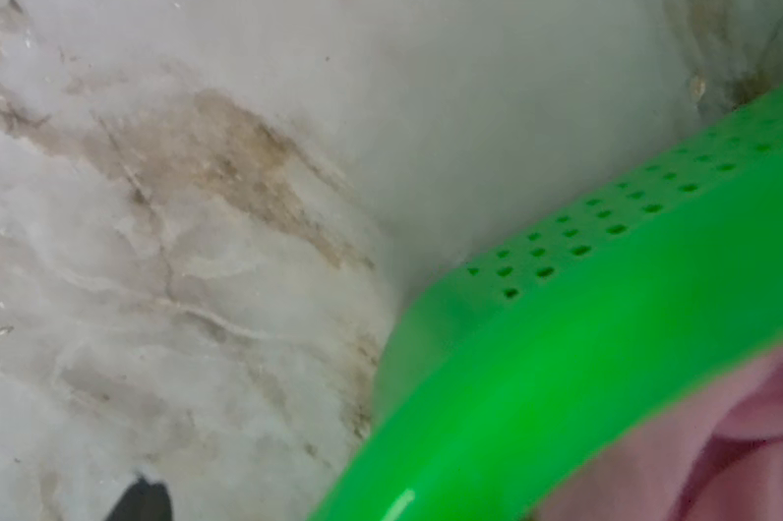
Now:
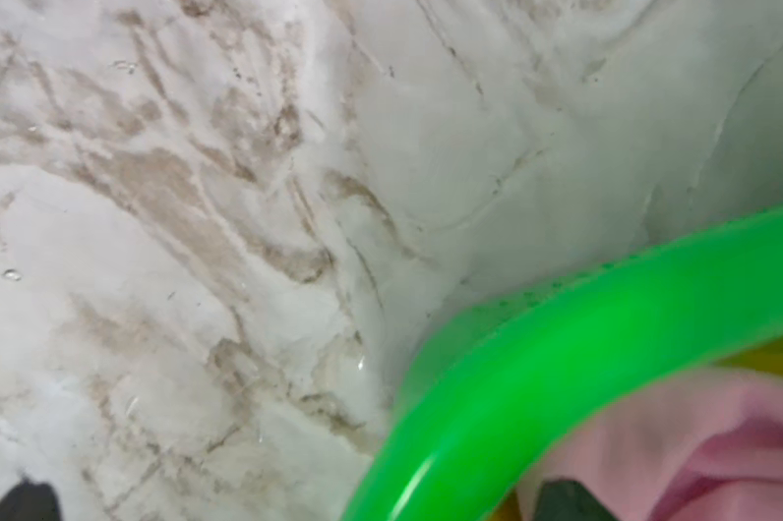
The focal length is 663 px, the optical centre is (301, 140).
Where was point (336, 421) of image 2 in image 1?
[12, 118]
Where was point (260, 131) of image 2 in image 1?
out of view
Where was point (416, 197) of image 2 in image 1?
out of view
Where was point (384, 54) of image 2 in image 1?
out of view
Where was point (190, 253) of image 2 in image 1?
out of view
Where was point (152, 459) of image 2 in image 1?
out of view
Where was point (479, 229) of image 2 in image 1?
out of view
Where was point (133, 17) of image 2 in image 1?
out of view
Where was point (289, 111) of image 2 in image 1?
out of view
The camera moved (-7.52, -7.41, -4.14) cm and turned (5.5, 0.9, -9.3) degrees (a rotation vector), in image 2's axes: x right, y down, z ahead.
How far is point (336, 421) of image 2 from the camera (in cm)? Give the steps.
Match in image 1: (12, 118)
Lens distortion: small, but non-square pixels can throw off triangulation
Depth by eye ~ 18.6 cm
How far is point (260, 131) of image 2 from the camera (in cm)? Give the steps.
Match in image 1: out of view, so can't triangulate
Depth by eye ~ 17.7 cm
